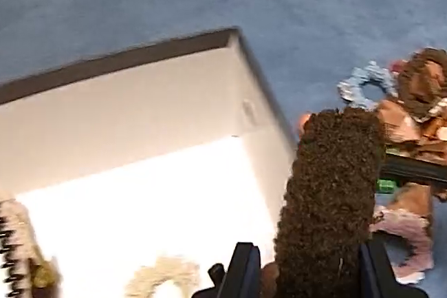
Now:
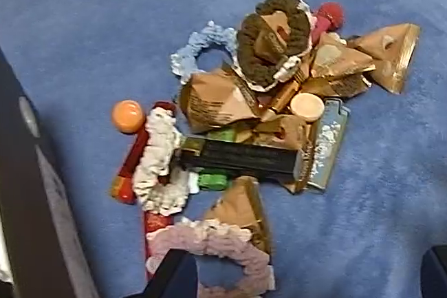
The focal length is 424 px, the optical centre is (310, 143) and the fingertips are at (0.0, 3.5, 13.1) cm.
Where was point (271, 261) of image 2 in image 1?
[433, 247]
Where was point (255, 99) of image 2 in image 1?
[416, 127]
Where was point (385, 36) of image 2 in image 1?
out of view
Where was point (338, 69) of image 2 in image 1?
out of view
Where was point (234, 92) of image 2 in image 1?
[406, 119]
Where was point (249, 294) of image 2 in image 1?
[416, 269]
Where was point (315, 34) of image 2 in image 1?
out of view
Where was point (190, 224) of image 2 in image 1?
[385, 211]
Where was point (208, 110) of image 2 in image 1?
[386, 130]
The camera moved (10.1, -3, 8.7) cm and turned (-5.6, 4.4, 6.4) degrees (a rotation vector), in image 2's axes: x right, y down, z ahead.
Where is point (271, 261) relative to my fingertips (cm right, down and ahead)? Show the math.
Same point in image 1: (433, 247)
Lens distortion: small
Without the rotation = (433, 247) rotated by (5.6, -4.4, -6.4) degrees = (405, 190)
Disparity in x = 405 - 271 = 134 px
Pixels from centre = 405 - 310 = 95 px
Depth = (focal length * move right - pixels from centre * move ahead) / disparity = (424 * 10.1 - 95 * 8.7) / 134 = (4282.4 - 826.5) / 134 = 3455.9 / 134 = 25.8 cm
Right of the camera ≈ -2.4 cm
Down from the camera ≈ 7.4 cm
Offset = (right, down, depth) - fingertips = (-2.4, 7.4, 25.8) - (0.0, 3.5, 13.1) = (-2.4, 3.9, 12.7) cm
Would the fingertips close on that exact spot? no
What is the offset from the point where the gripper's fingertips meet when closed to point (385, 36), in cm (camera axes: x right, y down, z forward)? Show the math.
Same point in image 1: out of view, so can't triangulate
Depth ≈ 32.4 cm
Right of the camera ≈ 6.0 cm
Down from the camera ≈ -8.5 cm
Offset = (right, down, depth) - fingertips = (6.0, -8.5, 32.4) - (0.0, 3.5, 13.1) = (6.0, -12.0, 19.3) cm
Would the fingertips close on that exact spot? no
